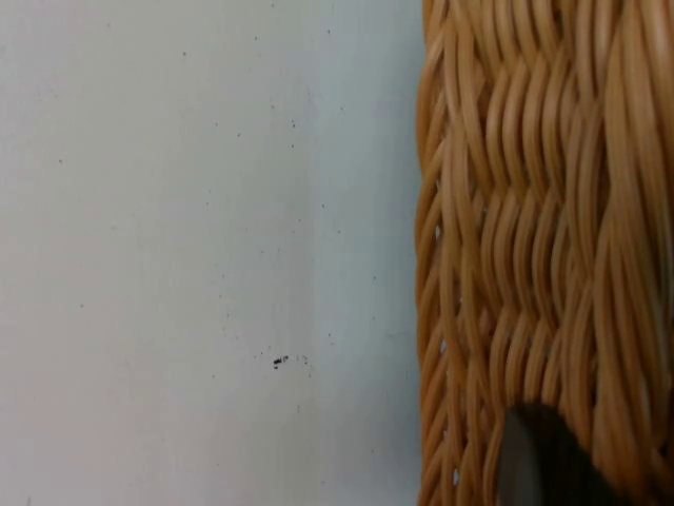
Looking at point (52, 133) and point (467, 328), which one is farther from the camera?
point (52, 133)

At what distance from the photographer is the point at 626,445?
0.352ft

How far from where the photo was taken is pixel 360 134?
0.259m

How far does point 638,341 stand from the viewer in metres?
0.105

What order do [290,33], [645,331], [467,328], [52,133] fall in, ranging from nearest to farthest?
[645,331], [467,328], [52,133], [290,33]

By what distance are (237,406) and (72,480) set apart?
2.40 inches

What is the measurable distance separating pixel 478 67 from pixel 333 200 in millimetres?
127

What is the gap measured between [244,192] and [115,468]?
0.101m

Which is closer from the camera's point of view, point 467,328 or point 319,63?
point 467,328

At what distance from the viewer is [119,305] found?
0.669 feet

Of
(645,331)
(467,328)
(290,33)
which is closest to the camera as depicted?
(645,331)

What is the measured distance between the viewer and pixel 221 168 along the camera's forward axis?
0.737 feet

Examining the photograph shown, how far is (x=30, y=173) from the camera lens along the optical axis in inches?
7.15

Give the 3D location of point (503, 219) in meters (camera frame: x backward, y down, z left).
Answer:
(-0.131, -0.009, -0.033)

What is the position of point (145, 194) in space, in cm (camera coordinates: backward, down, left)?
(-20.6, -2.2, 6.2)

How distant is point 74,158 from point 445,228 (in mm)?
113

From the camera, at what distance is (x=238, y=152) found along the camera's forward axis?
22.8 cm

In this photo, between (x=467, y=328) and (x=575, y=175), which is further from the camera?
(x=467, y=328)

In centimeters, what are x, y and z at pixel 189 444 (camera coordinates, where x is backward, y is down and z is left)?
(-22.7, 6.3, 5.3)

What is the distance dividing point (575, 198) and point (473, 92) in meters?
0.034

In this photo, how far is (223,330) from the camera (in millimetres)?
232

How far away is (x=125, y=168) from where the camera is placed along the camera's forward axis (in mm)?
201
